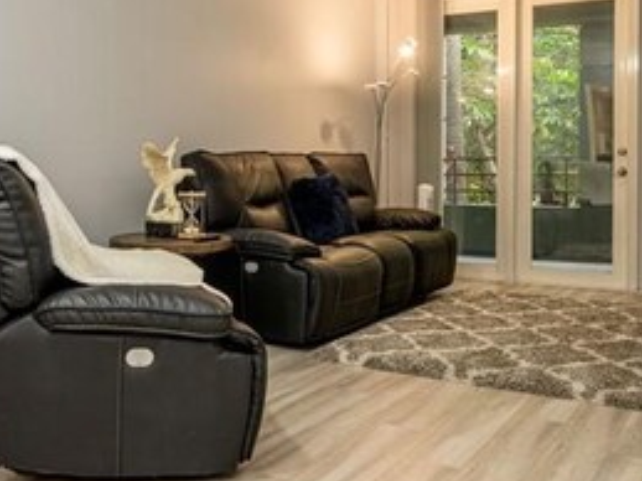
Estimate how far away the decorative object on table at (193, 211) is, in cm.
376.6
